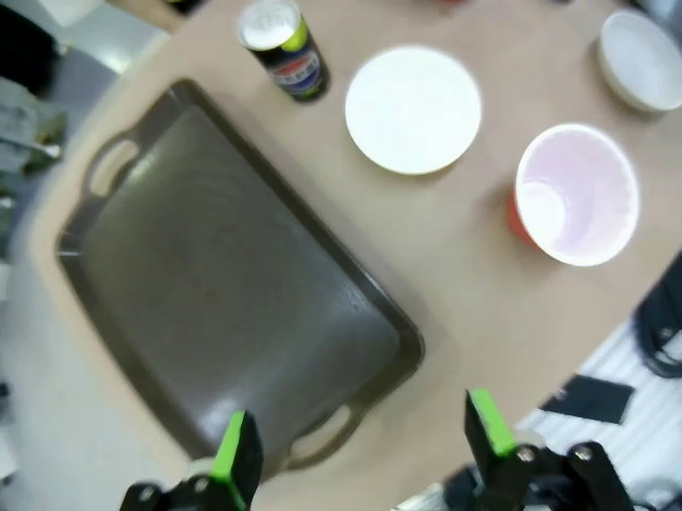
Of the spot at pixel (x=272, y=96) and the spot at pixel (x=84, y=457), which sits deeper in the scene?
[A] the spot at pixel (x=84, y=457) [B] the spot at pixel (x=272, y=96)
A

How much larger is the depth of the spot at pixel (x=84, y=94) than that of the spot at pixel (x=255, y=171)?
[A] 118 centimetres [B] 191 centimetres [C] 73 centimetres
A

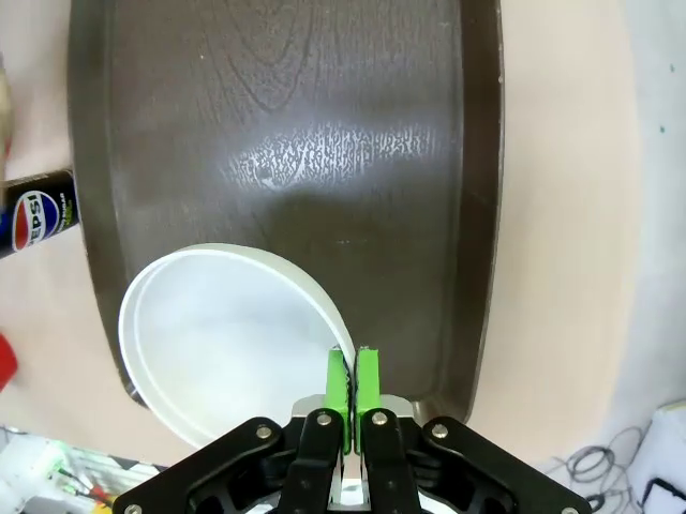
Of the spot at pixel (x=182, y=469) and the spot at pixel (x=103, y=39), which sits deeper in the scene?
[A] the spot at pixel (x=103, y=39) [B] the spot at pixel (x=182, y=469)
A

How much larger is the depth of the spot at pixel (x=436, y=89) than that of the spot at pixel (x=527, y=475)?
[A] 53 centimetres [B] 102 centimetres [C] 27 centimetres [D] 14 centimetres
D

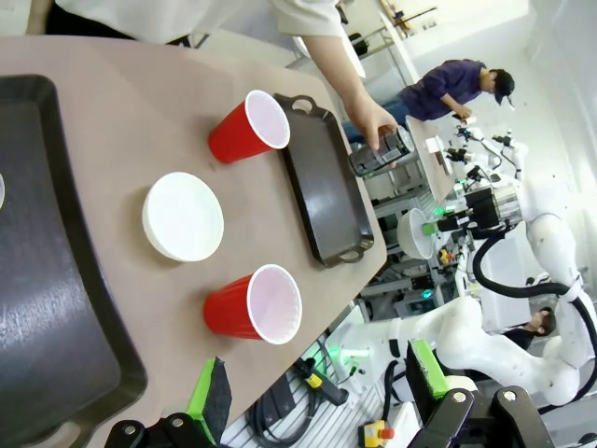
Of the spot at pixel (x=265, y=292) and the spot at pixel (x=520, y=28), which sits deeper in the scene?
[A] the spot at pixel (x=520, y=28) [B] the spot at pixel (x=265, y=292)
A

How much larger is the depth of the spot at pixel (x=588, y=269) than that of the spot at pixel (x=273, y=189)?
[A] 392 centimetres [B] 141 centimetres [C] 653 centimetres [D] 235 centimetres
D

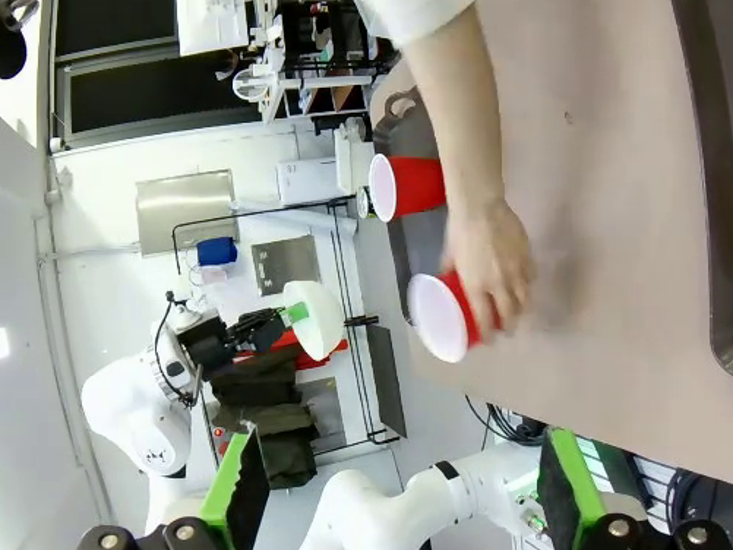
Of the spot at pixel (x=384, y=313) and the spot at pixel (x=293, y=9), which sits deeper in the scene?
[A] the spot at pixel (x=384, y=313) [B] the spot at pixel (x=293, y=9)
A

